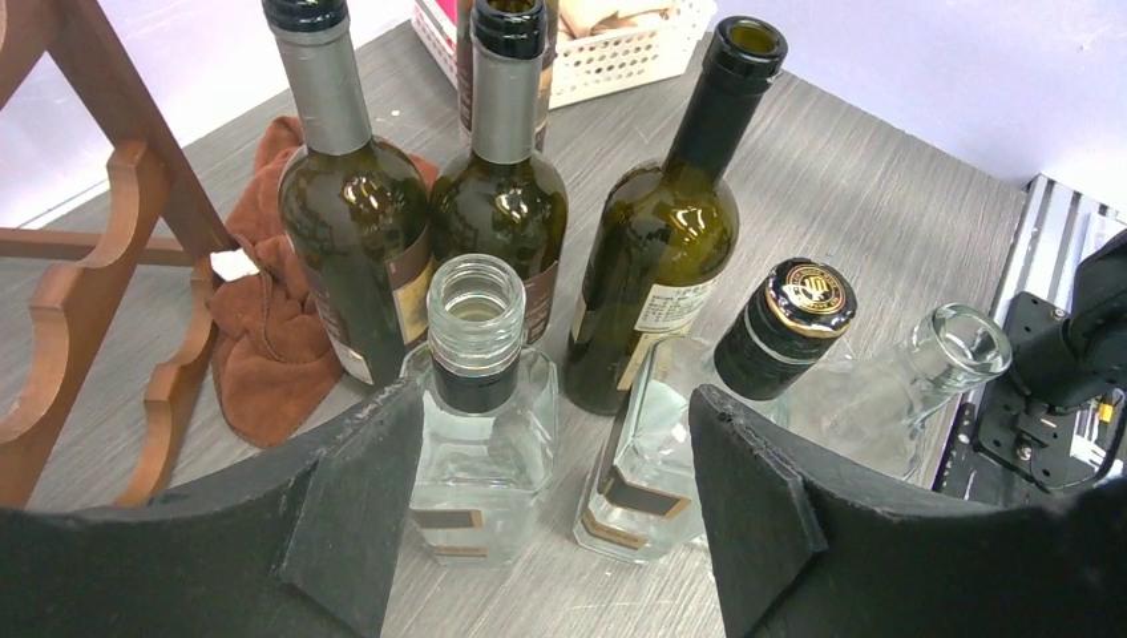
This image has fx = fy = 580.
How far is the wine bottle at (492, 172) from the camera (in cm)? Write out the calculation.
Physical size ≈ 5.6 cm
Endpoints: (443, 172), (556, 172)
Size in pixels = 556 - 443 = 113 px
Distance from the camera = focal length · physical size / size in pixels = 580 · 5.6 / 113 = 28.7 cm
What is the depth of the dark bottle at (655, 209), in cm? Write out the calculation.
Physical size ≈ 6.8 cm
Endpoints: (609, 195), (736, 234)
Size in pixels = √((736 - 609)² + (234 - 195)²) = 133 px
Distance from the camera = focal length · physical size / size in pixels = 580 · 6.8 / 133 = 29.7 cm
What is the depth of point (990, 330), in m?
0.202
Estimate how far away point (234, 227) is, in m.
0.459
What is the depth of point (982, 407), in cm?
48.5
